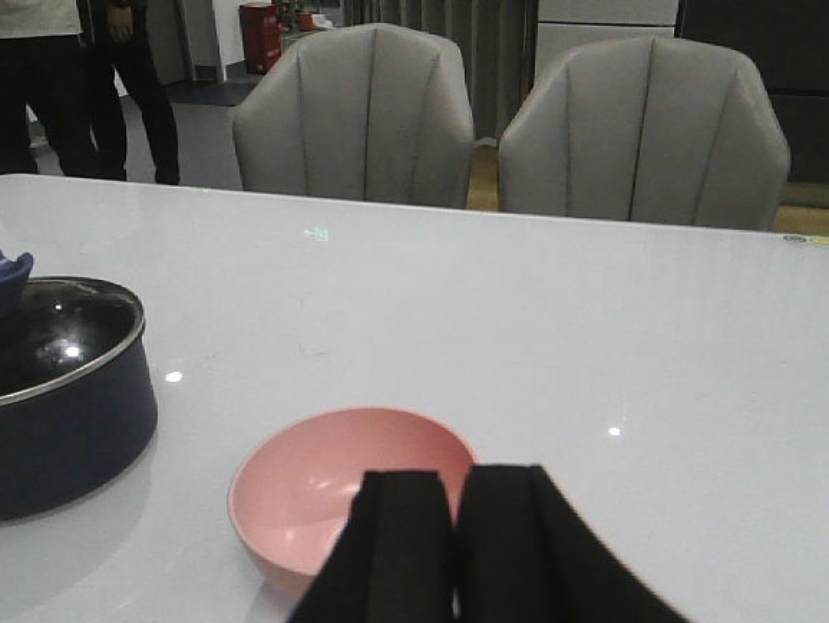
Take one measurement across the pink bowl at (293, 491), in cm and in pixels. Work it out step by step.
Actual size: about 12.8 cm
Edge pixels: (241, 538), (448, 429)
Size in pixels = sqrt((448 - 241)^2 + (538 - 429)^2) = 234 px
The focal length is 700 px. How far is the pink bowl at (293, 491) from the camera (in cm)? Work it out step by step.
Distance from the camera = focal length * actual size / size in pixels = 700 * 12.8 / 234 = 38.3 cm
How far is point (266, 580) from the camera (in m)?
0.394
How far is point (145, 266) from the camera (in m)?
0.778
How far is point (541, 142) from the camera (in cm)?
122.1
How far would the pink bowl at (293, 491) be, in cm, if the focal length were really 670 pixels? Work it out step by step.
Distance from the camera = focal length * actual size / size in pixels = 670 * 12.8 / 234 = 36.6 cm
